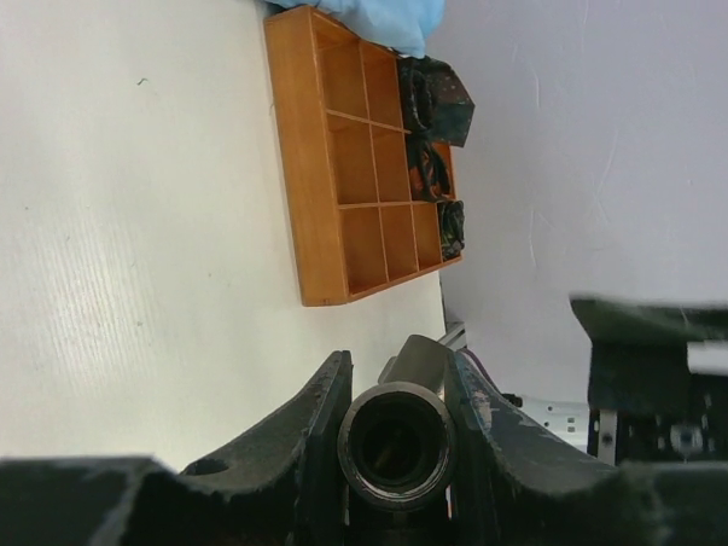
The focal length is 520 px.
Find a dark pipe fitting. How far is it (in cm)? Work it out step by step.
Pixel: (396, 437)
Edges: (396, 382), (396, 510)
Size in pixels = 510 - 382 = 128 px
Physical size ~ 2.6 cm
Depth = focal length * physical size / size in pixels = 520 * 2.6 / 128 = 10.6 cm
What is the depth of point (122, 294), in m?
0.321
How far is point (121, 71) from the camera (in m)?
0.326
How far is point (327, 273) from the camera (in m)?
0.474
